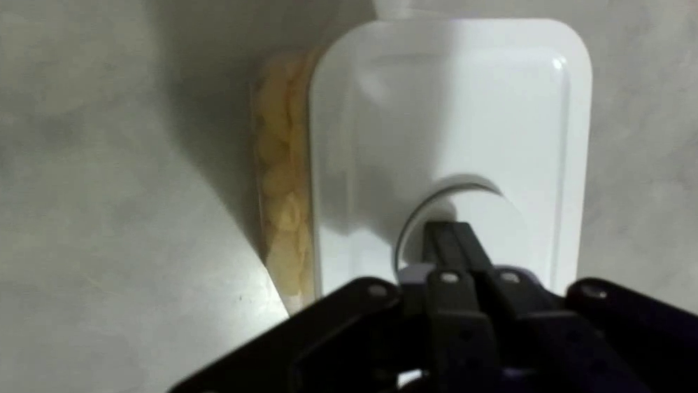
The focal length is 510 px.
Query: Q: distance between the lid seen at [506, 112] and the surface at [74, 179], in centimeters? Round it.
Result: 24 centimeters.
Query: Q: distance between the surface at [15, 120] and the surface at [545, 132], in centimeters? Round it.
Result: 26 centimeters.
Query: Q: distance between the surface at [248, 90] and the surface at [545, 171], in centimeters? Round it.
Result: 19 centimeters.
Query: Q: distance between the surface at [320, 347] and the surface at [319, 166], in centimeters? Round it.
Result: 7 centimeters.
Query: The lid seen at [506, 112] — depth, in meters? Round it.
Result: 0.18 meters.
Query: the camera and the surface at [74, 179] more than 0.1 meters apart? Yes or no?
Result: Yes.
